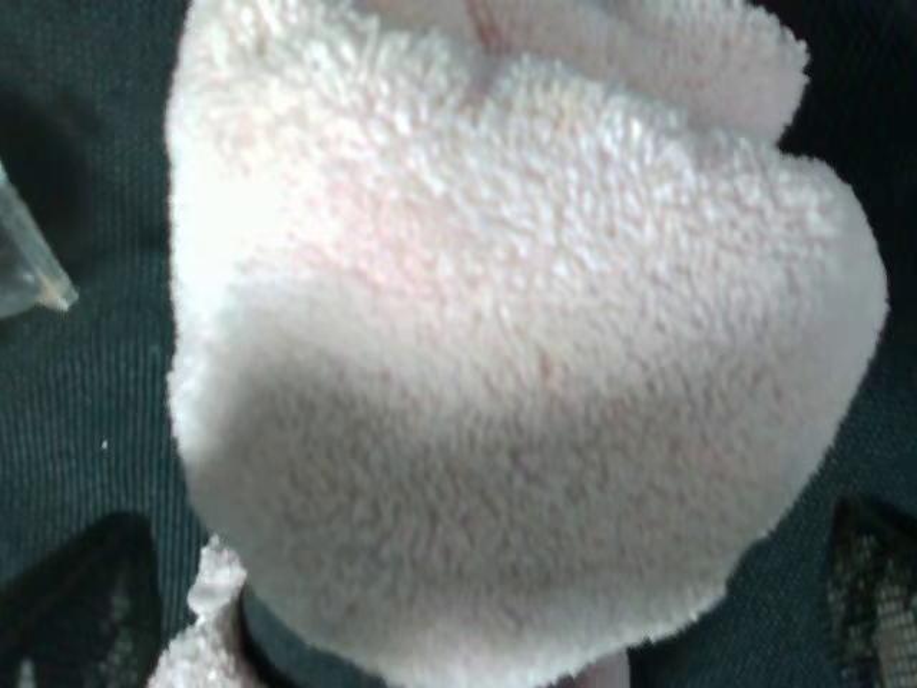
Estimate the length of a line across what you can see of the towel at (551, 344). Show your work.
Actual size ≈ 9.0 cm
Edges: (176, 344), (876, 344)
Apparent size = 876 - 176 = 700 px
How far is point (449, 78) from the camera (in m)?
0.085
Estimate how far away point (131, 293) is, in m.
0.174
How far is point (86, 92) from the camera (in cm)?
15.7
